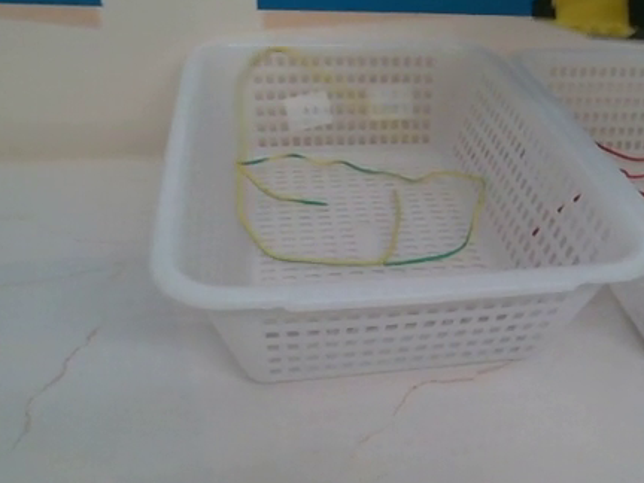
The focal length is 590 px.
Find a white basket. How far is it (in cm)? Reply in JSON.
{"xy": [294, 322], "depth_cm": 29.0}
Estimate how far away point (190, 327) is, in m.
0.387
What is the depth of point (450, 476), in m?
0.319
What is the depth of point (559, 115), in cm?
43.2
